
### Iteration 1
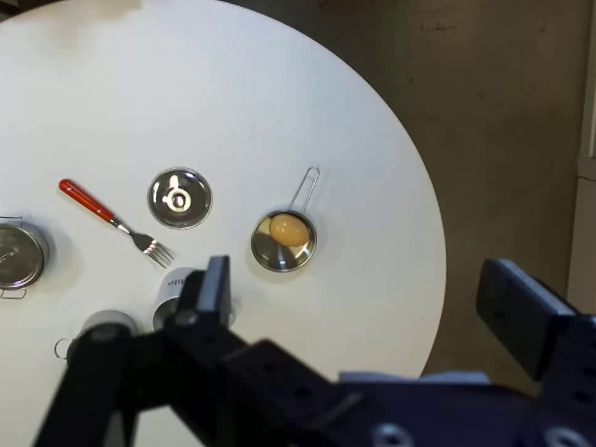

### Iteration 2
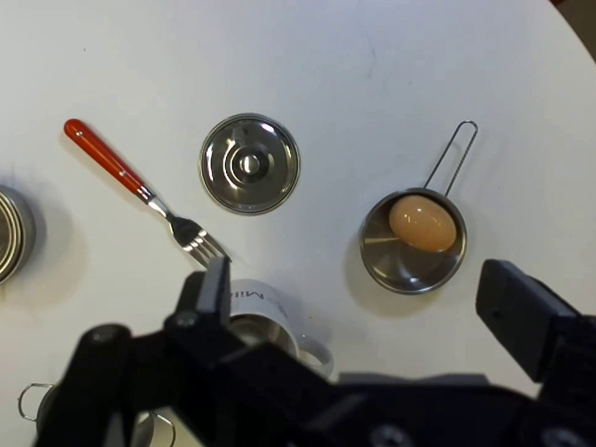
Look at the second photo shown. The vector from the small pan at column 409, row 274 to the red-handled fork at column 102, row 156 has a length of 11.8 in.
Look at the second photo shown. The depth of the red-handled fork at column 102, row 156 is 15.6 in.
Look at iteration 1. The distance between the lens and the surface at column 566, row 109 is 59.1 in.
